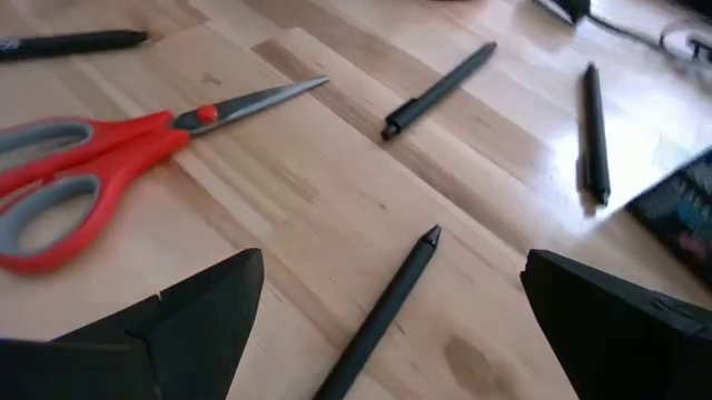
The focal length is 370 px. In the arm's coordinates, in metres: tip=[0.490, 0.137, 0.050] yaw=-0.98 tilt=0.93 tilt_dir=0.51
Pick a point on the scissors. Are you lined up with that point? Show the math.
Scissors: at (92, 167)
Where the gripper would land, going straight down: (374, 312)
Error right in the image ≈ -0.130 m
Error up in the image ≈ 0.058 m
Image right, in the arm's axes = (cos(yaw), sin(yaw)) = (cos(-0.98), sin(-0.98)) = (0.557, -0.830)
Image up, in the arm's axes = (-sin(yaw), cos(yaw)) = (0.830, 0.557)
Move = error right × image right + error up × image up = -0.130 × (0.557, -0.830) + 0.058 × (0.830, 0.557) = (-0.024, 0.140) m
Target = tip + move = (0.490, 0.137) + (-0.024, 0.140) = (0.466, 0.277) m
Length of the move = √((-0.024)² + 0.140²) = 0.142 m
Lined up (within 0.02 m)? 0.142 ≥ 0.02, so no
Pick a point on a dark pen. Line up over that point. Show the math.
Dark pen: at (62, 45)
Where the gripper would land, going straight down: (374, 312)
Error right in the image ≈ -0.182 m
Error up in the image ≈ 0.147 m
Image right, in the arm's axes = (cos(yaw), sin(yaw)) = (cos(-0.98), sin(-0.98)) = (0.557, -0.830)
Image up, in the arm's axes = (-sin(yaw), cos(yaw)) = (0.830, 0.557)
Move = error right × image right + error up × image up = -0.182 × (0.557, -0.830) + 0.147 × (0.830, 0.557) = (0.021, 0.233) m
Target = tip + move = (0.490, 0.137) + (0.021, 0.233) = (0.511, 0.370) m
Length of the move = √(0.021² + 0.233²) = 0.234 m
Lined up before moving (within 0.02 m)? 0.234 ≥ 0.02, so no
